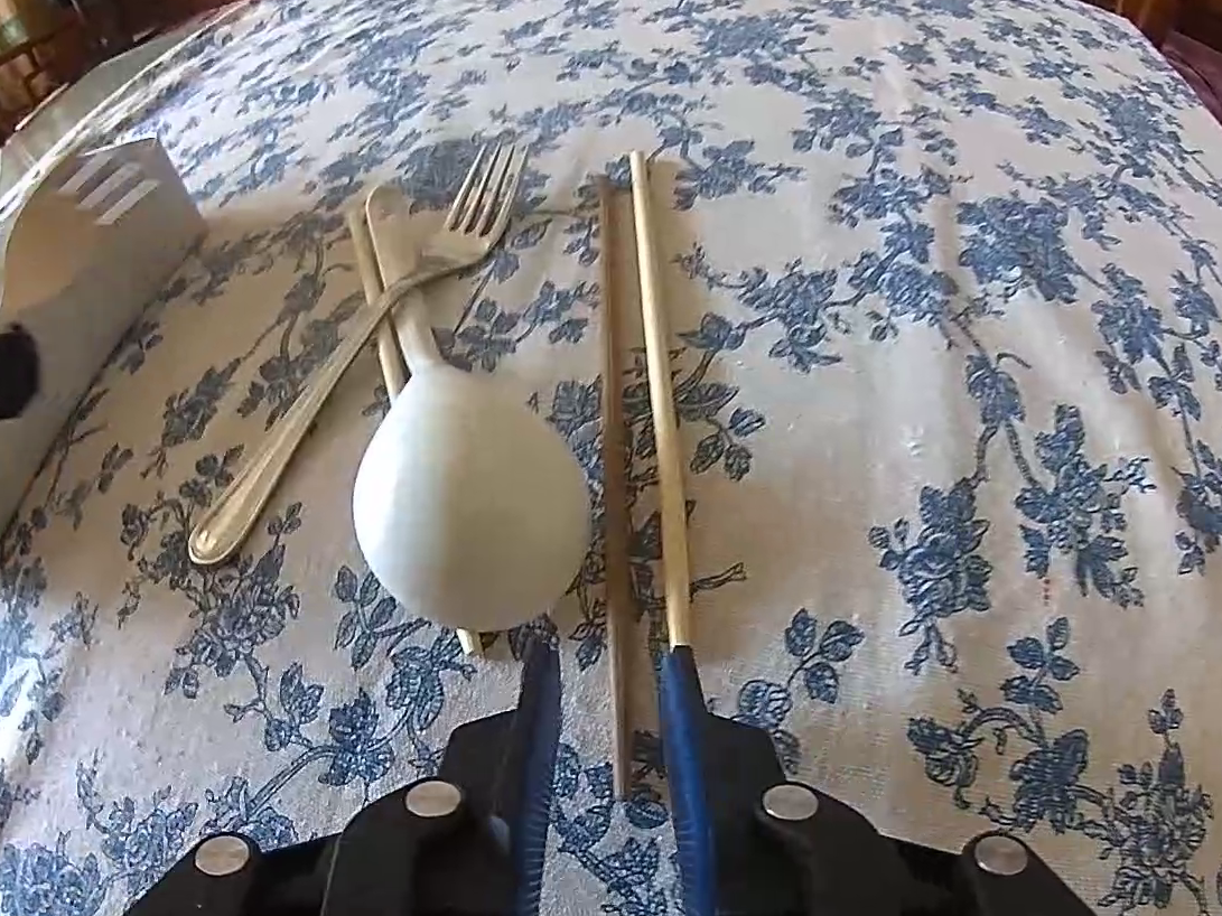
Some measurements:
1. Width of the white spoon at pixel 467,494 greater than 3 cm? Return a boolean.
true
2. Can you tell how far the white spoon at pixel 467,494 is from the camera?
The white spoon at pixel 467,494 appears at a camera distance of 14.2 cm.
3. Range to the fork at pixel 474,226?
The fork at pixel 474,226 sits 23.2 cm from the camera.
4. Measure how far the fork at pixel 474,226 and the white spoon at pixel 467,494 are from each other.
A straight line from the fork at pixel 474,226 to the white spoon at pixel 467,494 would be 13.4 cm long.
